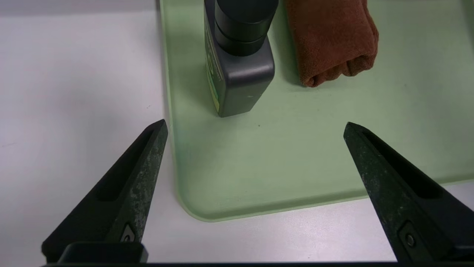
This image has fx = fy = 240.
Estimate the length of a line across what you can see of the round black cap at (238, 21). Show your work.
Actual size ≈ 3.0 cm
Opposite edges: (215, 21), (271, 21)
Size in the image = 271 − 215 = 56 px
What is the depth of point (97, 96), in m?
0.236
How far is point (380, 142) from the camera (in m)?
0.101
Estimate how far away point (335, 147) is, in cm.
25.5
